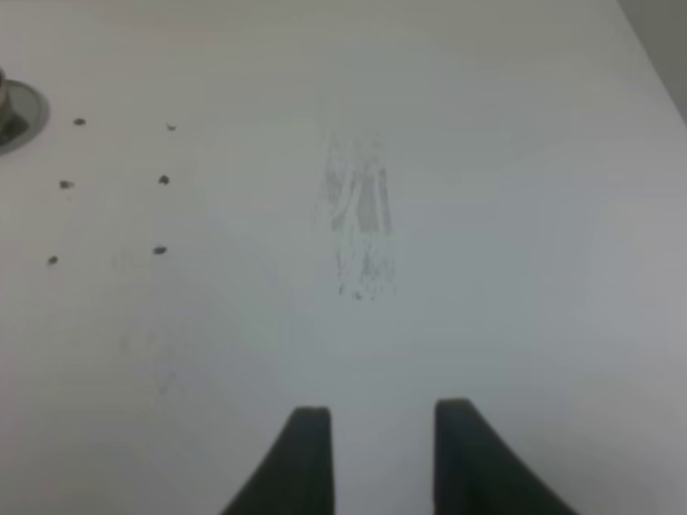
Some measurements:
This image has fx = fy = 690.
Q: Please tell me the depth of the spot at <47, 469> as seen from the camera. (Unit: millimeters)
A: 96 mm.
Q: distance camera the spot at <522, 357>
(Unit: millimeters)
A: 407 mm.
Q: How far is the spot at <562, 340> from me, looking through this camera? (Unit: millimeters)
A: 414 mm.
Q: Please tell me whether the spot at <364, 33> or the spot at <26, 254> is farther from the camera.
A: The spot at <364, 33>.
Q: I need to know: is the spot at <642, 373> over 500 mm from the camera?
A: No.
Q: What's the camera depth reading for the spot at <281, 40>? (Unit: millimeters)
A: 620 mm.
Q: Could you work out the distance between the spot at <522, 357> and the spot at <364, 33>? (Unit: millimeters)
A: 351 mm.
